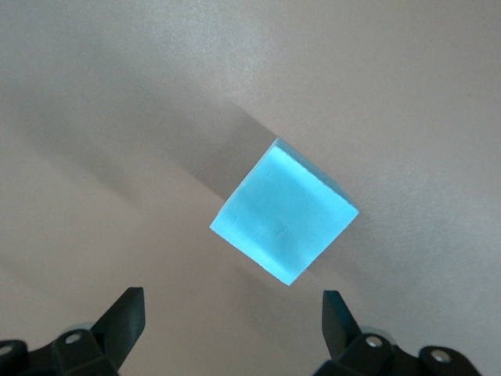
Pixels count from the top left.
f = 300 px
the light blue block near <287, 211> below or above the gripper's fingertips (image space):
above
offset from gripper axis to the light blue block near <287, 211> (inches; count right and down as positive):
[1.2, -2.0]
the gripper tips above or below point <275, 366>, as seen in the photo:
above
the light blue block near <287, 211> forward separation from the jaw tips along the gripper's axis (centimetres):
0.8
